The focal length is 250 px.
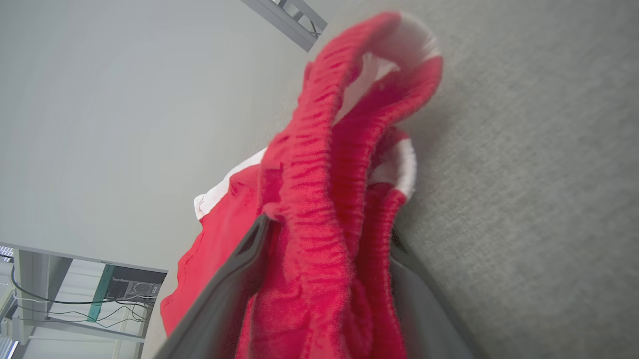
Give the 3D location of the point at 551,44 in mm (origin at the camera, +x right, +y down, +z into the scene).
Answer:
(81, -47, 80)

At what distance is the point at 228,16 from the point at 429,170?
0.527 metres

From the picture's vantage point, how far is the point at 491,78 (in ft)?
0.307

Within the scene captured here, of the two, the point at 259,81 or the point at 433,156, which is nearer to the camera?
the point at 433,156

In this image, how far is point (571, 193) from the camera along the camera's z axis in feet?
0.214

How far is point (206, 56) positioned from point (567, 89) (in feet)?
1.915

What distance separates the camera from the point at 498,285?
0.072m

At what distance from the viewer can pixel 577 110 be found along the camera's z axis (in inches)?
2.73

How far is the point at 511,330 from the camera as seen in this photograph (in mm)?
66

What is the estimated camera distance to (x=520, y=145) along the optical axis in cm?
7.9

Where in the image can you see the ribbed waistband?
(320,149)

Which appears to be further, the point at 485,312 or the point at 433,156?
the point at 433,156

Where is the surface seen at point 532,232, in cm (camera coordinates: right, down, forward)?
(6.3, 1.6, 7.0)

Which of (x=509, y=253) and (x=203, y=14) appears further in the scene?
(x=203, y=14)

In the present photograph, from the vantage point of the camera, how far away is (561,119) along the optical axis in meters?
0.072

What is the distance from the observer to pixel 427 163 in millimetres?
104

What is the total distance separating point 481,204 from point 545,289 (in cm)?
2.9

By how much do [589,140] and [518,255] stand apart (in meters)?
0.038
